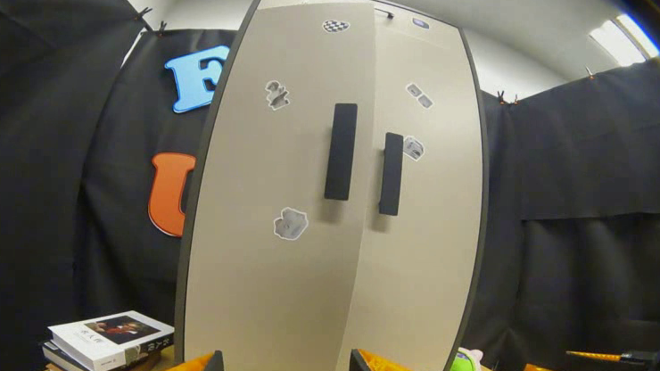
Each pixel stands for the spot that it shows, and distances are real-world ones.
**Question:** how far away is the spot at column 172, row 55 from the spot at column 74, row 279
**Answer:** approximately 1.063 m

**Question:** Camera-wise, the spot at column 74, row 279 or the spot at column 172, row 55, which is closer?
**Answer:** the spot at column 74, row 279

**Question:** From the camera, how far is the spot at column 211, row 87?
**Answer:** approximately 0.980 m

**Question:** Give an estimate of the distance between the spot at column 518, row 116 and the spot at column 78, row 133.
**Answer:** approximately 1.767 m

**Question:** How far from the camera would you say the spot at column 78, row 133 is?
**Answer:** approximately 0.628 m

